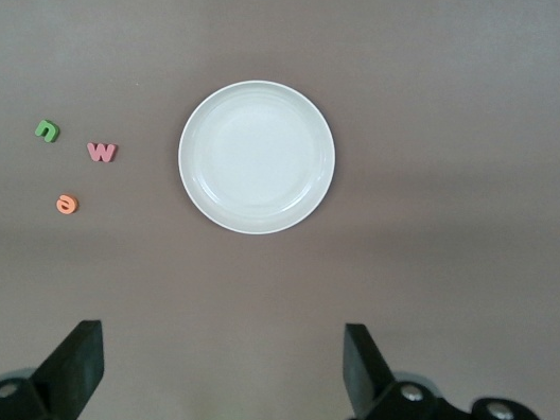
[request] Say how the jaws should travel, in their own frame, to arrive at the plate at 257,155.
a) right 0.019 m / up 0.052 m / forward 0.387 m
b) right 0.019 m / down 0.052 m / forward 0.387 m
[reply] a)
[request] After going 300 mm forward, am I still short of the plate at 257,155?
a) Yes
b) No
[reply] a)
